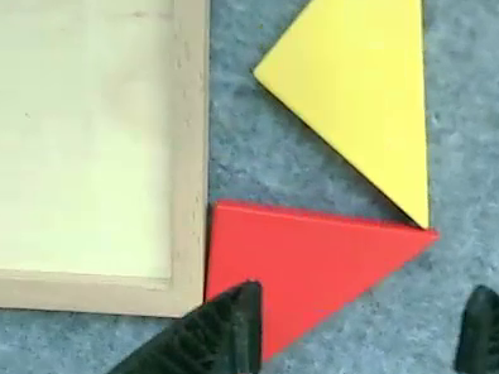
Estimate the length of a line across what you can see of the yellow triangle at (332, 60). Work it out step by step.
True span: about 4.7 cm
Endpoints: (260, 63), (422, 57)
Span in pixels = sqrt((422 - 260)^2 + (63 - 57)^2) = 162 px
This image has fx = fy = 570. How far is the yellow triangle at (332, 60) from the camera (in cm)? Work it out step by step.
Depth = focal length * true span / span in pixels = 570 * 4.7 / 162 = 16.5 cm
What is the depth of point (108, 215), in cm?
18.2
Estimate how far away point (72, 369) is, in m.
0.196
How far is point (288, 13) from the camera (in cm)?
17.1
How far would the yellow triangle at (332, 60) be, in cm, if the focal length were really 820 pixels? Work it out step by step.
Depth = focal length * true span / span in pixels = 820 * 4.7 / 162 = 23.8 cm
